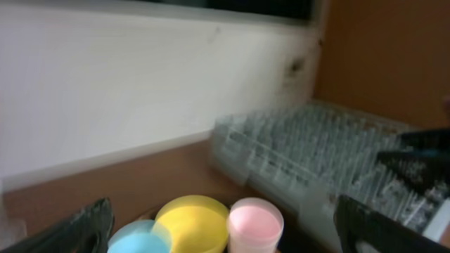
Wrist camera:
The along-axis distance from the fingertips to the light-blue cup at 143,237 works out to 13.5 centimeters.
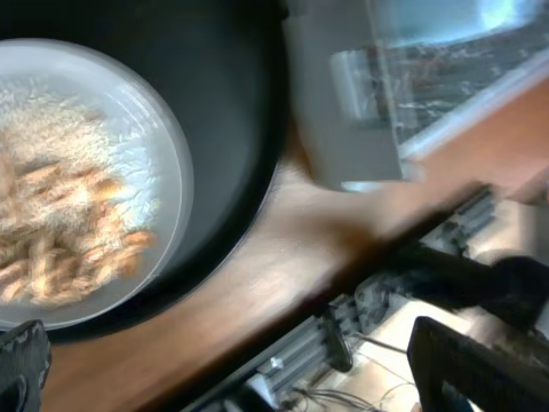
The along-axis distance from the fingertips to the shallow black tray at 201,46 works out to 25.3 centimeters.
